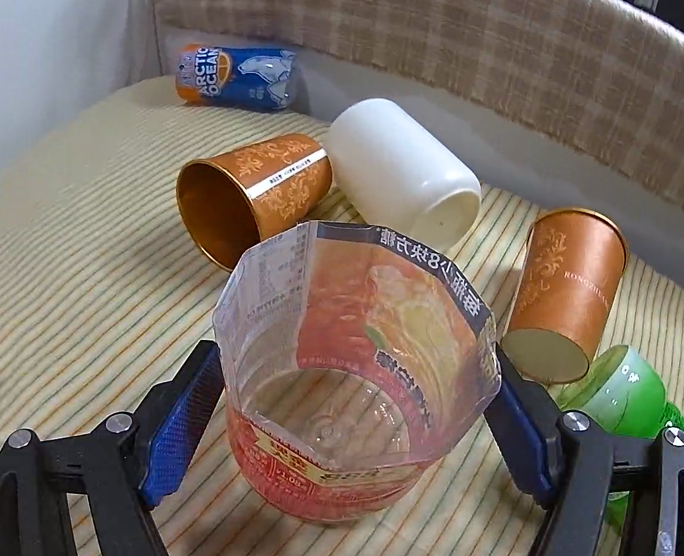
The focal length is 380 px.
Prompt: How far from the camera would you say the point at (555, 52) is in cm?
Response: Depth: 21.7 cm.

Prompt: For the green bottle at (635, 402) and the point at (602, 345), whose distance to the camera is larger?
Response: The point at (602, 345) lies farther out.

Prompt: Could you work out the distance between the green bottle at (635, 402) and the point at (536, 82) in cm?
Response: About 24.3 cm.

Prompt: What's the range from the camera to the point at (411, 269) in cm?
Response: Its depth is about 11.9 cm.

